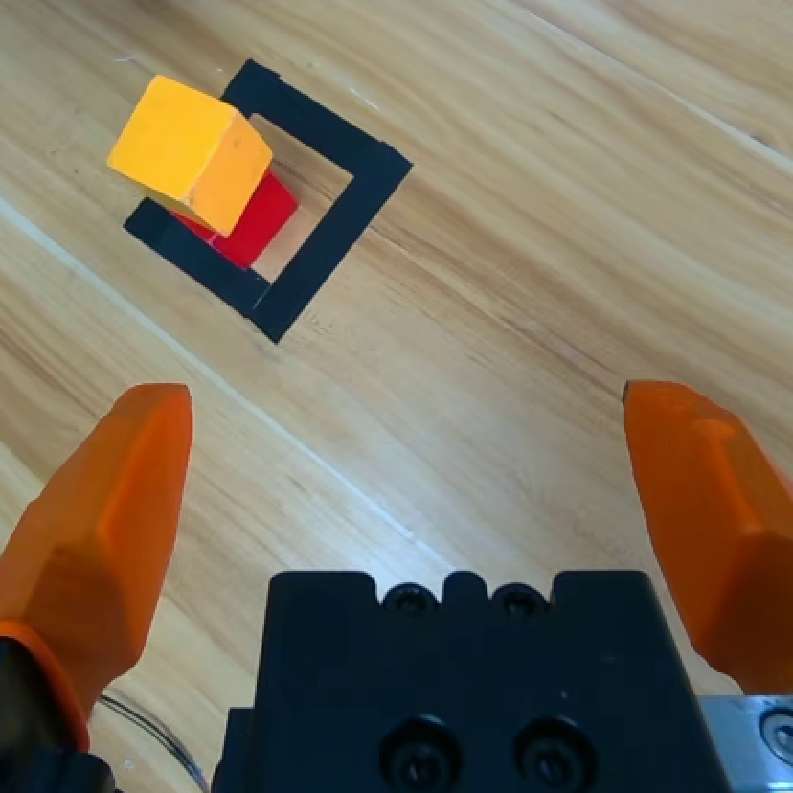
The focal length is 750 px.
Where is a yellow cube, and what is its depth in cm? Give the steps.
Pixel: (190, 148)
Opposite edges: (130, 117), (255, 188)
Apparent size = √((255 − 130)² + (188 − 117)²) = 144 px
True size ≈ 5.3 cm
Distance from the camera = focal length × true size / apparent size = 750 × 5.3 / 144 = 27.6 cm
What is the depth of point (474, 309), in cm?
32.5
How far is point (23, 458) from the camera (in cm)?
35.9
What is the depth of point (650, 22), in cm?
32.7
